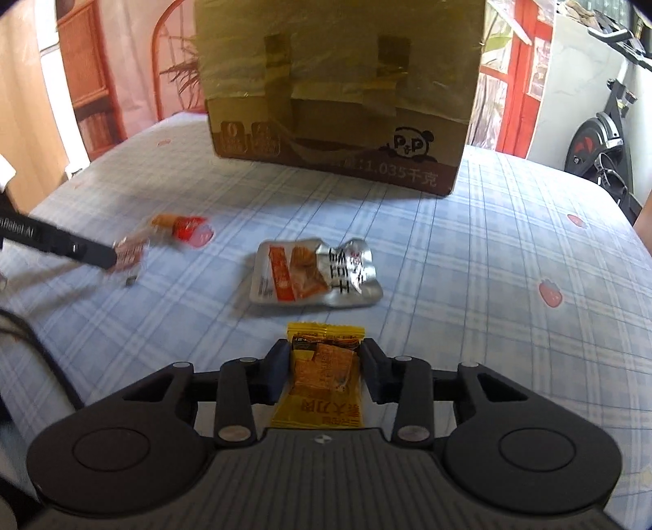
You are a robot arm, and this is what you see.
Q: If you convert top-origin pixel y to y-up coordinates using y' = height - y, which has the larger y', the silver foil packet located at (x=306, y=271) or the yellow snack packet located at (x=322, y=398)?
A: The silver foil packet.
Q: If you scatter-plot the objects' pixel coordinates on matplotlib's default y-up axes without inverting them, which of the silver foil packet located at (x=306, y=271) or the yellow snack packet located at (x=322, y=398) is plotted higher?
A: The yellow snack packet.
Q: In a camera frame with z pointing forward, is the z-offset from the yellow snack packet located at (x=322, y=398) to the silver foil packet located at (x=306, y=271) negative or positive?
A: Positive.
